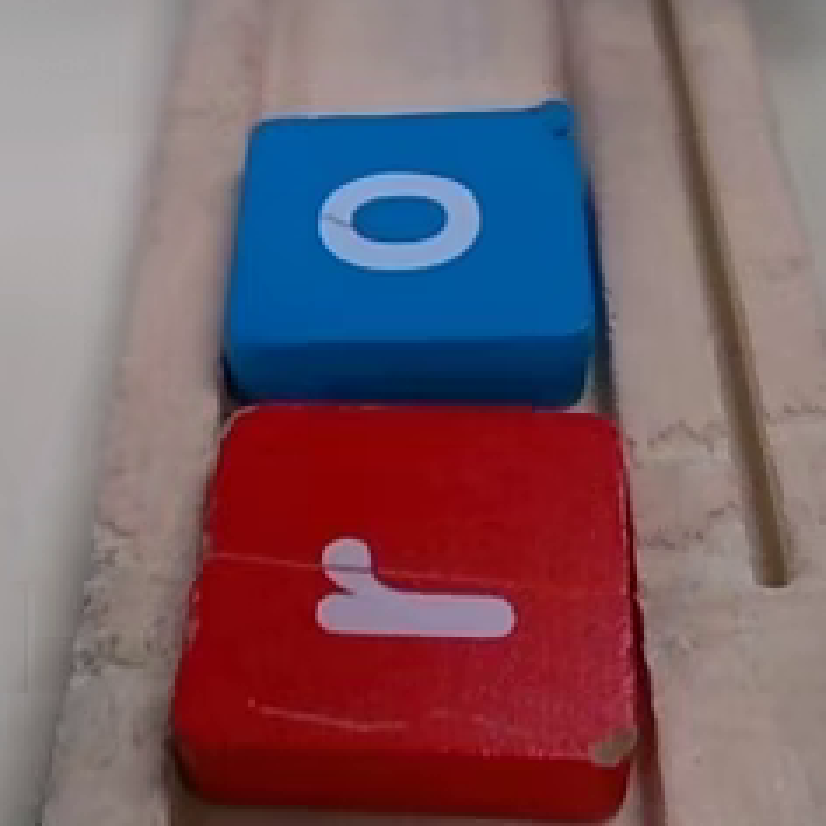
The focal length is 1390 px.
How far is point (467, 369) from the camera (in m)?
0.104
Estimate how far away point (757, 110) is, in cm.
12.4
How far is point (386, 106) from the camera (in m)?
0.133
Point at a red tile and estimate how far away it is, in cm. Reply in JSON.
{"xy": [414, 603], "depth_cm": 8.8}
